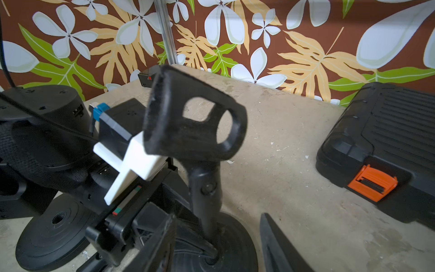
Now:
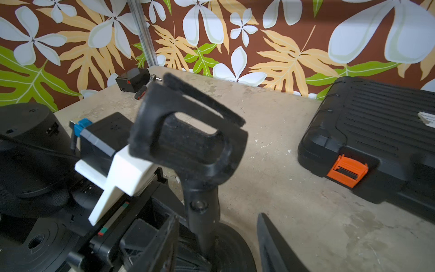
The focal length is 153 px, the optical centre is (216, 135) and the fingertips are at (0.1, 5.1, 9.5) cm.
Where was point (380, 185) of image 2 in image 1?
[410, 203]
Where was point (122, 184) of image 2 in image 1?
[137, 167]
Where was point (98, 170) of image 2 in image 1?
[115, 153]
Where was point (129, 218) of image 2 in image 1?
[141, 201]
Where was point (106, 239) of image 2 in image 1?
[120, 218]
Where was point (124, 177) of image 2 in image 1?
[138, 161]
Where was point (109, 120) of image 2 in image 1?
[126, 106]
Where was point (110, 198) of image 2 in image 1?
[125, 180]
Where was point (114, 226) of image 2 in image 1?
[127, 207]
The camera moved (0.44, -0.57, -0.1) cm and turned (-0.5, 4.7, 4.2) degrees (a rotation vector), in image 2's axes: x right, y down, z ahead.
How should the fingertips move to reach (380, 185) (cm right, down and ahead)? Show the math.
Match in image 1: (410, 203)
Lens distortion: small
Corrected for the turn = (410, 203) rotated by (0.5, -4.7, -4.2) degrees = (384, 183)
Shift in x = 384 - 380 = 4 px, too small to triangulate
Depth by eye ~ 21.0 cm
Right of the camera ~ 22.5 cm
Down from the camera ~ 6.4 cm
From the fingertips = (right, down, depth) - fingertips = (22.5, 6.4, 21.0) - (0.1, 5.1, 9.5) = (22.4, 1.3, 11.5) cm
Between the fingers? no
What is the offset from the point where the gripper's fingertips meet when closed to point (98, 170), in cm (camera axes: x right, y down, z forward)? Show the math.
Match in image 1: (115, 153)
Lens distortion: small
Corrected for the turn = (115, 153) rotated by (0.5, -4.7, -4.2) degrees = (98, 161)
Shift in y = 161 - 170 = -9 px, too small to triangulate
Depth by eye ~ 10.6 cm
Right of the camera = (x - centre x) * depth / focal length = (98 - 216) * 10.6 / 153 = -8.2 cm
Down from the camera = (y - centre y) * depth / focal length = (170 - 135) * 10.6 / 153 = 2.4 cm
From the fingertips = (right, down, depth) - fingertips = (-8.2, 2.4, 10.6) - (0.1, 5.1, 9.5) = (-8.3, -2.7, 1.1) cm
Between the fingers? no
